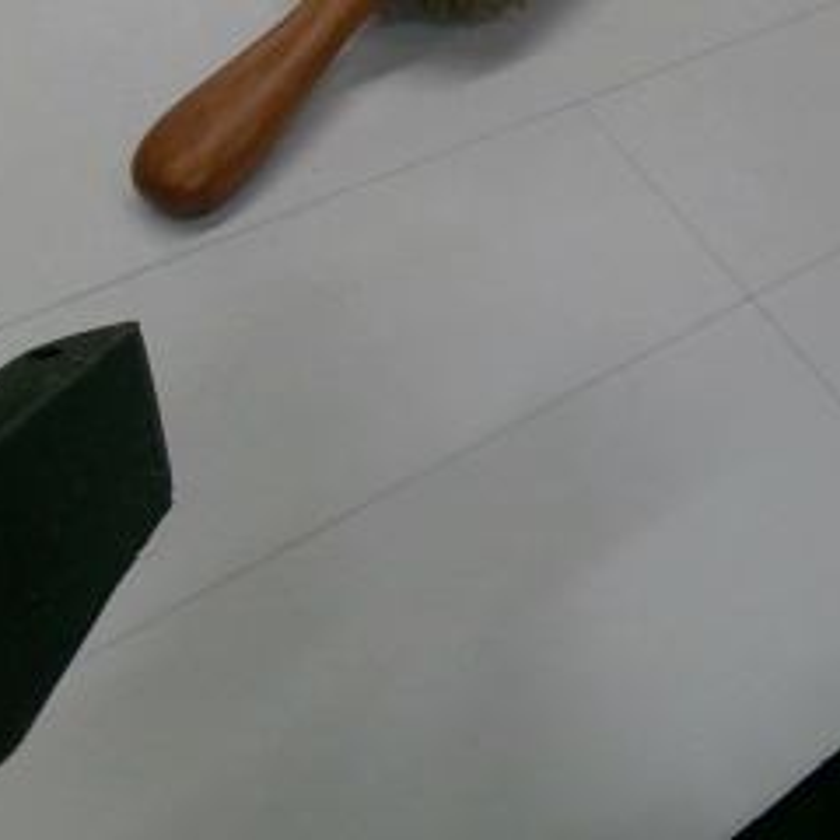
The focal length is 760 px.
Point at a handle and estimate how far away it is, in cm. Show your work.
Location: (208, 145)
Opposite edges: (226, 63), (285, 122)
Apparent size = sqrt((285 - 226)**2 + (122 - 63)**2) = 83 px
Physical size ~ 2.5 cm
Distance = focal length * physical size / apparent size = 760 * 2.5 / 83 = 22.9 cm
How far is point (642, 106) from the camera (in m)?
0.263
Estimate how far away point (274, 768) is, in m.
0.162
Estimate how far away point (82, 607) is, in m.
0.074
